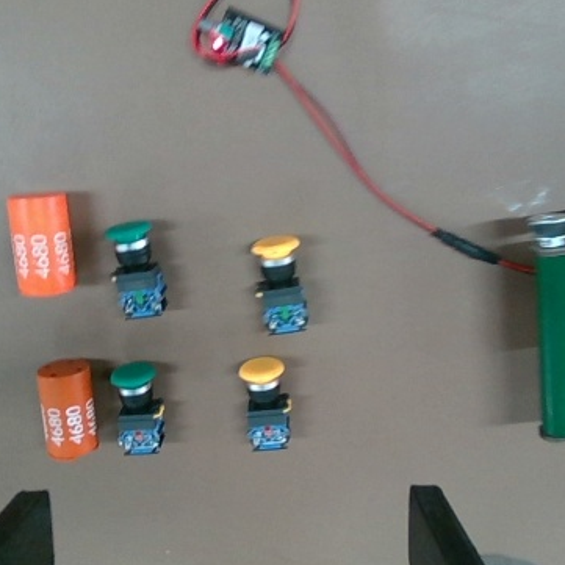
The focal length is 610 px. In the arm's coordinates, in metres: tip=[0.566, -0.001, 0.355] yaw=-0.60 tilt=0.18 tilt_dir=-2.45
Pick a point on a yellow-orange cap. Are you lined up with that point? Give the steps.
Yellow-orange cap: pixel (279, 246)
Where the gripper would land: (279, 242)
Gap right in the image ~ 0.000 m
Gap up in the image ~ -0.002 m
Image right, in the arm's axes = (cos(yaw), sin(yaw)) = (cos(-0.60), sin(-0.60)) = (0.825, -0.565)
Image up, in the arm's axes = (-sin(yaw), cos(yaw)) = (0.565, 0.825)
Move = gap right * image right + gap up * image up = 0.000 * (0.825, -0.565) + (-0.002) * (0.565, 0.825) = (-0.001, -0.002) m
Goal = tip + move = (0.566, -0.001) + (-0.001, -0.002) = (0.565, -0.003) m
Distance to move = sqrt((-0.001)**2 + (-0.002)**2) = 0.002 m
Lined up (within 0.02 m)? 0.002 < 0.02, so yes
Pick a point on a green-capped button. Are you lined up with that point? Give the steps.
Green-capped button: pixel (130, 376)
Where the gripper would land: (279, 242)
Gap right in the image ~ -0.132 m
Gap up in the image ~ -0.117 m
Image right, in the arm's axes = (cos(yaw), sin(yaw)) = (cos(-0.60), sin(-0.60)) = (0.825, -0.565)
Image up, in the arm's axes = (-sin(yaw), cos(yaw)) = (0.565, 0.825)
Move = gap right * image right + gap up * image up = -0.132 * (0.825, -0.565) + (-0.117) * (0.565, 0.825) = (-0.175, -0.022) m
Goal = tip + move = (0.566, -0.001) + (-0.175, -0.022) = (0.391, -0.023) m
Distance to move = sqrt((-0.175)**2 + (-0.022)**2) = 0.176 m
Lined up (within 0.02 m)? 0.176 >= 0.02, so no
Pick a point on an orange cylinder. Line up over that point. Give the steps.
Orange cylinder: pixel (39, 215)
Where the gripper would land: (279, 242)
Gap right in the image ~ -0.190 m
Gap up in the image ~ 0.028 m
Image right, in the arm's axes = (cos(yaw), sin(yaw)) = (cos(-0.60), sin(-0.60)) = (0.825, -0.565)
Image up, in the arm's axes = (-sin(yaw), cos(yaw)) = (0.565, 0.825)
Move = gap right * image right + gap up * image up = -0.190 * (0.825, -0.565) + 0.028 * (0.565, 0.825) = (-0.141, 0.130) m
Goal = tip + move = (0.566, -0.001) + (-0.141, 0.130) = (0.425, 0.129) m
Distance to move = sqrt((-0.141)**2 + 0.130**2) = 0.192 m
Lined up already (within 0.02 m)? 0.192 >= 0.02, so no
